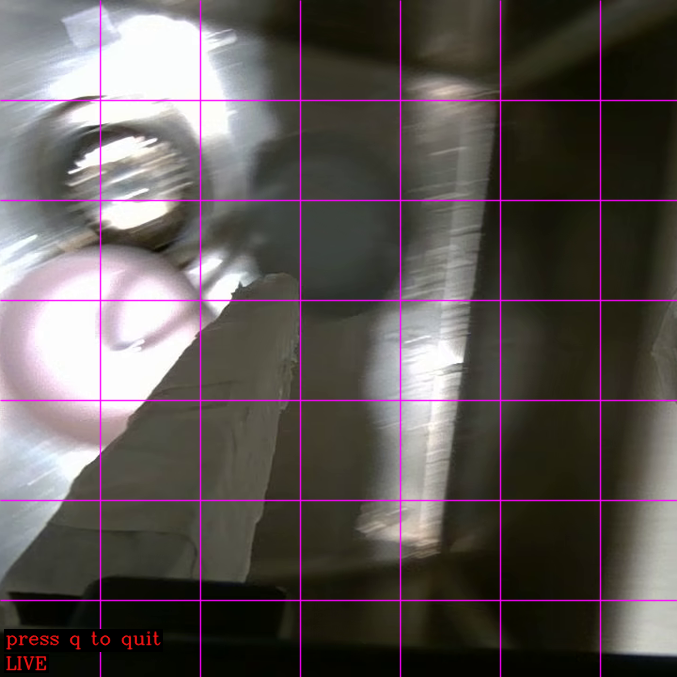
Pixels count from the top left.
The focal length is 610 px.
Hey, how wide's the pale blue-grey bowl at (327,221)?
110 mm
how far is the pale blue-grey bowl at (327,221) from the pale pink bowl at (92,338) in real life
164 mm
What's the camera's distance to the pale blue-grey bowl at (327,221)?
408 mm
